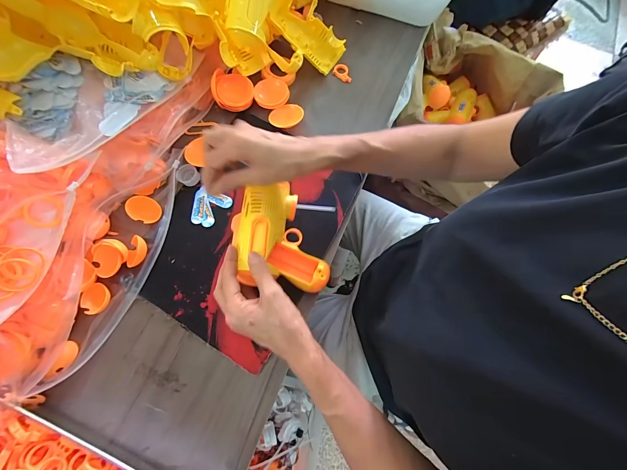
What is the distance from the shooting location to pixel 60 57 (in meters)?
0.331

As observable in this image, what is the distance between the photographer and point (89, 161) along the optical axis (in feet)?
1.090

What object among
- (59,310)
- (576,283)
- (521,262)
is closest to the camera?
(576,283)

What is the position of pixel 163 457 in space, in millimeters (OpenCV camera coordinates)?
(-169, 252, 307)

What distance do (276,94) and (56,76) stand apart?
27.2 cm

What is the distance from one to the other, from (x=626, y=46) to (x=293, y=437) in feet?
7.160

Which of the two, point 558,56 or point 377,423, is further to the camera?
point 558,56

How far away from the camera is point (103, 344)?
0.335m

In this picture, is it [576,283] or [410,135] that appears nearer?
[576,283]

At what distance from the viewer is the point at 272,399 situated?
33.6 cm

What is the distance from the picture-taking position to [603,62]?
1.387 m

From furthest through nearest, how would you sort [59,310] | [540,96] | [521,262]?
[540,96] → [59,310] → [521,262]

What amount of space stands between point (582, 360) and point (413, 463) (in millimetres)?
222

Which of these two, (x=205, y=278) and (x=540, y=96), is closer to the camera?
(x=205, y=278)

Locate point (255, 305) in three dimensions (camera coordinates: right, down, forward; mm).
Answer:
(-60, 74, 282)

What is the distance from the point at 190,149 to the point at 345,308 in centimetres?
38.2

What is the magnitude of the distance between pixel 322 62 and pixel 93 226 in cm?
43.4

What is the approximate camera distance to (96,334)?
0.339 m

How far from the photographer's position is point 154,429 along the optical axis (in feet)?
1.035

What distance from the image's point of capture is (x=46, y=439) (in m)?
0.271

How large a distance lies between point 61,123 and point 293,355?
38.6cm

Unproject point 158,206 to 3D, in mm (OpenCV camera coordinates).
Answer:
(-219, -40, 385)

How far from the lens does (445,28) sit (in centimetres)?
74.0
